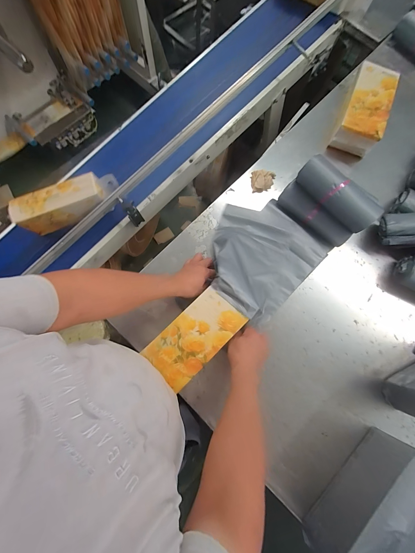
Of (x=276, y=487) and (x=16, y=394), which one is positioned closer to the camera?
(x=16, y=394)

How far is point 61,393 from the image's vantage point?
226 millimetres

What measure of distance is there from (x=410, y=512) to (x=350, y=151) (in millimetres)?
971

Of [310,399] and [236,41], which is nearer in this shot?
[310,399]

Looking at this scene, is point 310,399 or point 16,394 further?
point 310,399

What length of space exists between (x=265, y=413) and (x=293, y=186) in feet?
2.088

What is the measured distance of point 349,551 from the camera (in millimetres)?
444

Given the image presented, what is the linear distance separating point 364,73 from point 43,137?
5.888ft

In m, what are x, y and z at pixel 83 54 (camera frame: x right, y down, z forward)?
(-0.750, -1.344, 1.412)

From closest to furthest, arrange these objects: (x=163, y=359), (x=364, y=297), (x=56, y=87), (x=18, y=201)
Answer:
(x=163, y=359)
(x=364, y=297)
(x=18, y=201)
(x=56, y=87)

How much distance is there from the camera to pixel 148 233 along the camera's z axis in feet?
4.803

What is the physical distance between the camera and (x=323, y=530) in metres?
0.504

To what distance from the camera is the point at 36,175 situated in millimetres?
1753

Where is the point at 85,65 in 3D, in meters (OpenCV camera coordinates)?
(-0.761, -1.321, 1.461)

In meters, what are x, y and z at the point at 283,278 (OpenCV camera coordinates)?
(0.222, 0.005, 0.688)

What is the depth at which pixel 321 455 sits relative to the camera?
0.591 m

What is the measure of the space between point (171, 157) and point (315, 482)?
3.544 ft

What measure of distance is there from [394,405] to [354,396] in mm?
90

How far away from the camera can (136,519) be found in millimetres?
185

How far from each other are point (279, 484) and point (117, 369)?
1.754ft

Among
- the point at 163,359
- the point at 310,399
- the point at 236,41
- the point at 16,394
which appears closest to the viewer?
the point at 16,394

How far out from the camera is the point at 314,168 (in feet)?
2.112

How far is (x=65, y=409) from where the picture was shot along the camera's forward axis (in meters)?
0.218
